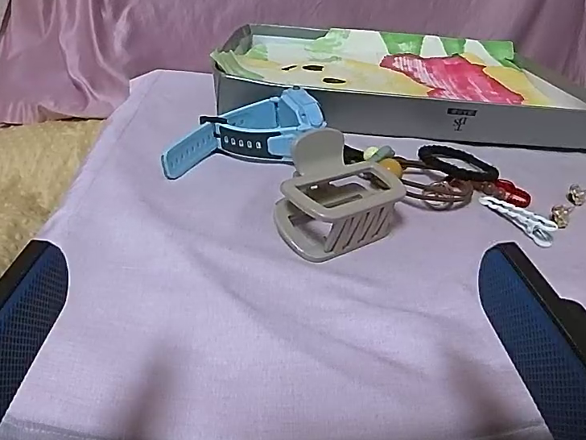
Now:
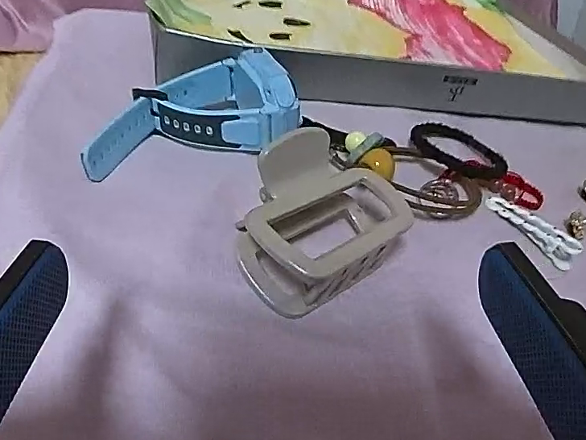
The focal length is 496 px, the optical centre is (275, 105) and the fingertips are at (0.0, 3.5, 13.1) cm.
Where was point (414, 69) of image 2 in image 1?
[423, 103]
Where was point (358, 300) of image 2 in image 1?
[367, 253]
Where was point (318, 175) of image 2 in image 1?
[336, 161]
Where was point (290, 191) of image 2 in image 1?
[315, 170]
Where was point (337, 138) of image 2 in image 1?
[357, 153]
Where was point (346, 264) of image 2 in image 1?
[353, 213]
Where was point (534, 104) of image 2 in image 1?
[532, 131]
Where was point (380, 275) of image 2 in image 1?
[386, 239]
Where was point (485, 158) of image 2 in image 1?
[480, 169]
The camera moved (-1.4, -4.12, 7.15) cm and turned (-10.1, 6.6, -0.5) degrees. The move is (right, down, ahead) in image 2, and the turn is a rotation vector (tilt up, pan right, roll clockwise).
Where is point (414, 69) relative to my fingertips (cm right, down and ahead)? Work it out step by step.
Match in image 1: (423, 103)
Lens distortion: small
Without the rotation = (423, 103) rotated by (10.1, -6.6, 0.5) degrees = (365, 17)
Shift in y = 17 - 69 = -52 px
Pixels from centre = 17 - 105 = -88 px
Depth = (focal length * move down - pixels from centre * move ahead) / shift = (496 * (-4.12) - (-88) * 7.15) / (-52) = (-2043.52 - (-629.2)) / (-52) = -1414.32 / (-52) = 27.2 cm
Right of the camera ≈ 7.8 cm
Down from the camera ≈ -2.0 cm
Offset = (right, down, depth) - fingertips = (7.8, -2.0, 27.2) - (0.0, 3.5, 13.1) = (7.8, -5.5, 14.1) cm
If I closed now, would that point be between the fingertips? no
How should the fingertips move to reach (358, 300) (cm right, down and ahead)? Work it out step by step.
Match in image 1: (367, 253)
Lens distortion: noticeable, but triangulation still works here
Without the rotation = (367, 253) rotated by (10.1, -6.6, 0.5) degrees = (306, 161)
Shift in y = 161 - 300 = -139 px
Pixels from centre = 161 - 105 = 56 px
Depth = (focal length * move down - pixels from centre * move ahead) / shift = (496 * (-4.12) - 56 * 7.15) / (-139) = (-2043.52 - 400.4) / (-139) = -2443.92 / (-139) = 17.6 cm
Right of the camera ≈ 3.2 cm
Down from the camera ≈ 7.4 cm
Offset = (right, down, depth) - fingertips = (3.2, 7.4, 17.6) - (0.0, 3.5, 13.1) = (3.2, 3.9, 4.5) cm
If I closed now, would that point be between the fingertips? no
